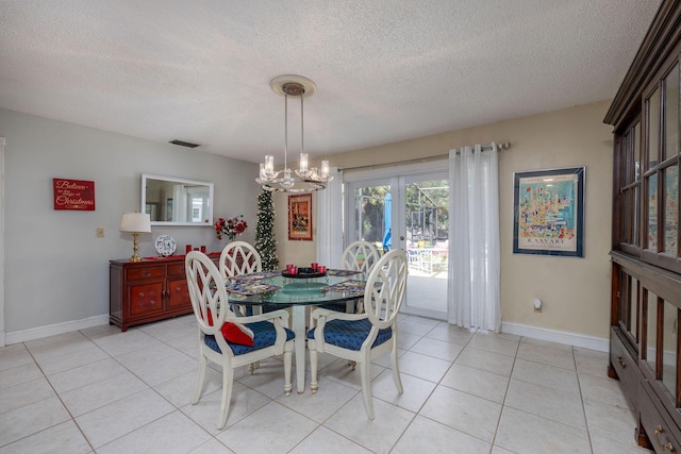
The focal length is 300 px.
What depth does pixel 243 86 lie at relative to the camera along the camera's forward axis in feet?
8.50

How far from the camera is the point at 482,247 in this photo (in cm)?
346

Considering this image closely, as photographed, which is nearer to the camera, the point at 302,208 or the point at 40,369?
the point at 40,369

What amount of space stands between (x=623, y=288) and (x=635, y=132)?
1140 mm

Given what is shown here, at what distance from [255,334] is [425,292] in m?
2.84

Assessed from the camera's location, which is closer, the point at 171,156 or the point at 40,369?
the point at 40,369

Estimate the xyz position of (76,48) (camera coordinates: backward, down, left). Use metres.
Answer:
(-2.05, -1.22, 1.81)

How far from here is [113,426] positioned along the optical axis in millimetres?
1843

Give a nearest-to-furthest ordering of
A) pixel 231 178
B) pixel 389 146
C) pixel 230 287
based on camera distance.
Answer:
1. pixel 230 287
2. pixel 389 146
3. pixel 231 178

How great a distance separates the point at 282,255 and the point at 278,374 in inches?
128

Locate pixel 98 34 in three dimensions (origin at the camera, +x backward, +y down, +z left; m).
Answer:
(-1.91, -1.23, 1.54)

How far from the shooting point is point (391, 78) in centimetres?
245

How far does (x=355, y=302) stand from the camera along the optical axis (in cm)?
269

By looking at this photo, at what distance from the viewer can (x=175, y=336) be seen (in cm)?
336

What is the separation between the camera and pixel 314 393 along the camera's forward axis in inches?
86.4

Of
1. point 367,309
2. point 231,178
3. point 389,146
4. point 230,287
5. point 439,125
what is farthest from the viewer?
point 231,178

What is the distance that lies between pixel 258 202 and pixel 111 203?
83.8 inches

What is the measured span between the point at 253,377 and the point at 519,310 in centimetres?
288

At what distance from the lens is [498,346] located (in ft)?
10.1

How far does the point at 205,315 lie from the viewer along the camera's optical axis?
195cm

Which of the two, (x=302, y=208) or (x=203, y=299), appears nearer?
(x=203, y=299)

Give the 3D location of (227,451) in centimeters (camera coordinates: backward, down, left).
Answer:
(-164, 123, 62)

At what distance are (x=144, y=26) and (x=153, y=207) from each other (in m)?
2.90
